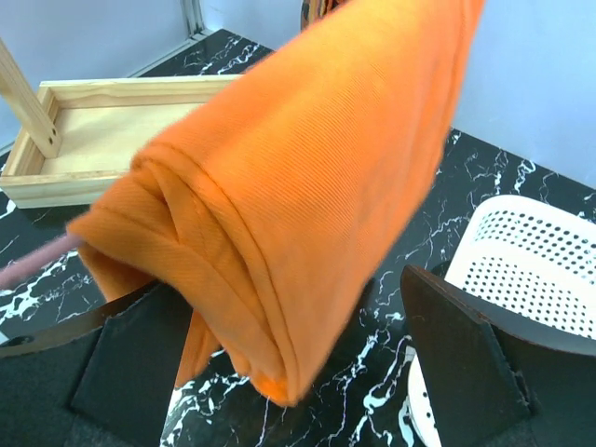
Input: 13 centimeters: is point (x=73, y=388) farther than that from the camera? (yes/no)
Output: No
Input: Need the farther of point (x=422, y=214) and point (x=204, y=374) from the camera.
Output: Point (x=422, y=214)
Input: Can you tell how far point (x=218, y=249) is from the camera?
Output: Around 11.3 centimeters
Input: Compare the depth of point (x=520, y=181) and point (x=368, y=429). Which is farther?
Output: Point (x=520, y=181)
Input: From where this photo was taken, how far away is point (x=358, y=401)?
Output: Around 40.4 centimeters
